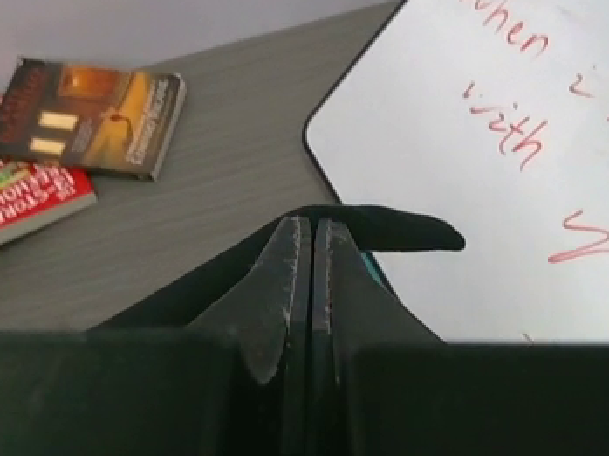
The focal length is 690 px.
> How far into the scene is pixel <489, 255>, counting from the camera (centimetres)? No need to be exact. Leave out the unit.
52
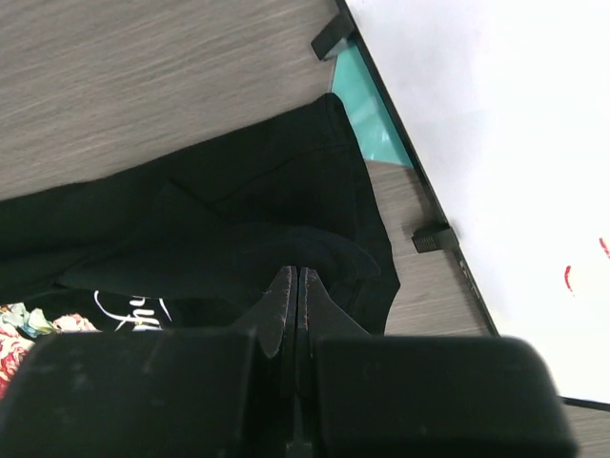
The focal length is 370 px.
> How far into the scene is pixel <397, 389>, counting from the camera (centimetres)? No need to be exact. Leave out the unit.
3
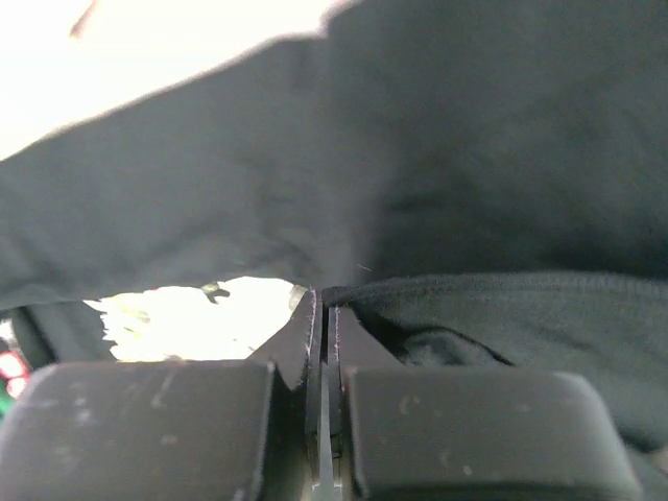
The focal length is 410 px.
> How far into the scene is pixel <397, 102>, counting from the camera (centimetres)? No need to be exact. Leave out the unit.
17
